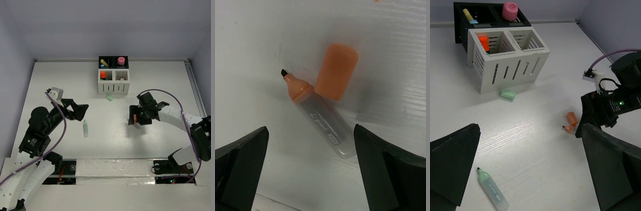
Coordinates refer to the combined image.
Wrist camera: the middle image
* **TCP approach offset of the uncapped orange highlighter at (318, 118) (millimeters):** 13
